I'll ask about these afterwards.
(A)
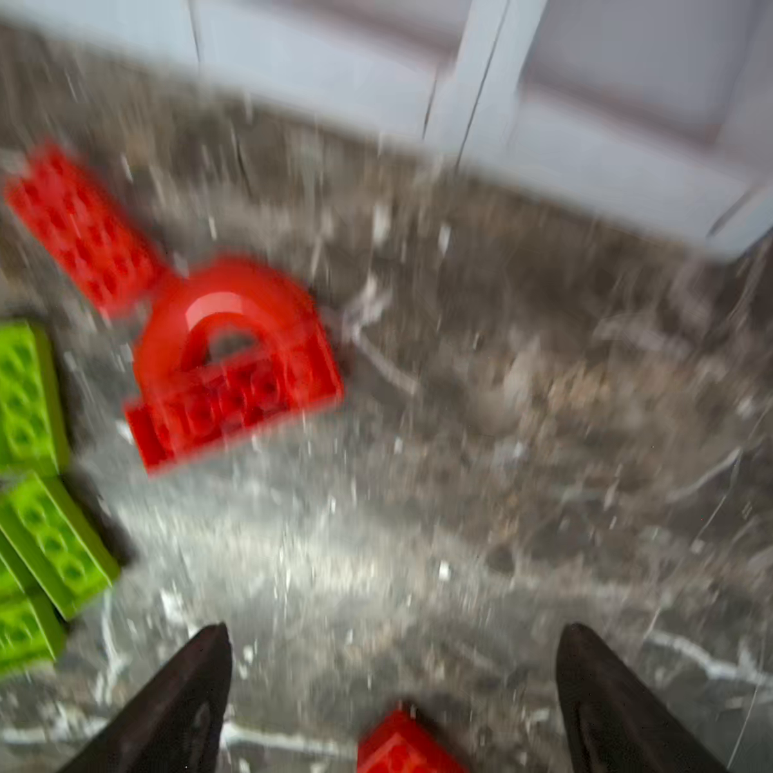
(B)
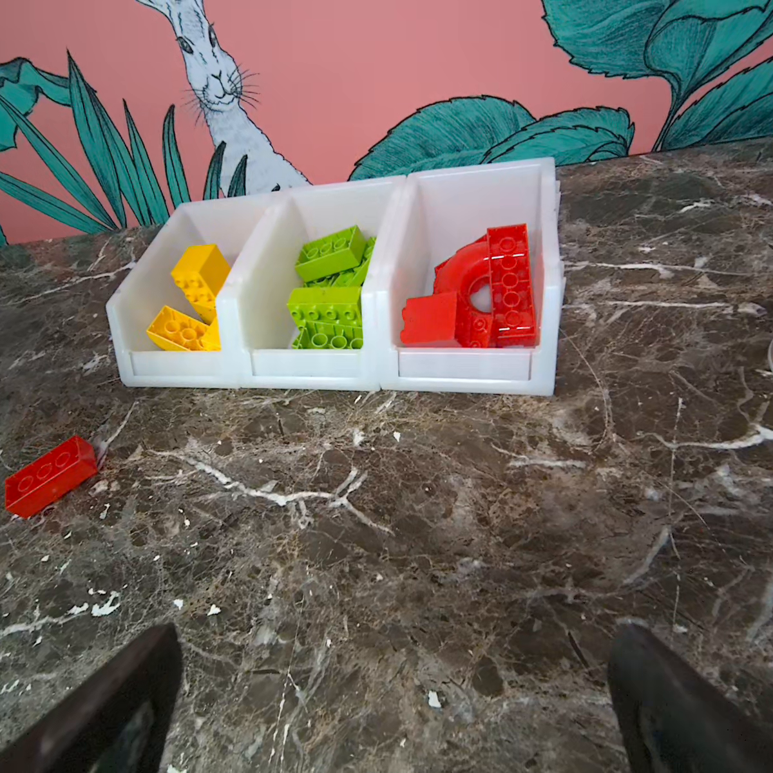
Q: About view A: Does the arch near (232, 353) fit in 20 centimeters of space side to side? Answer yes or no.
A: Yes.
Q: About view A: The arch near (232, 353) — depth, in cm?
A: I'd estimate 21.3 centimeters.
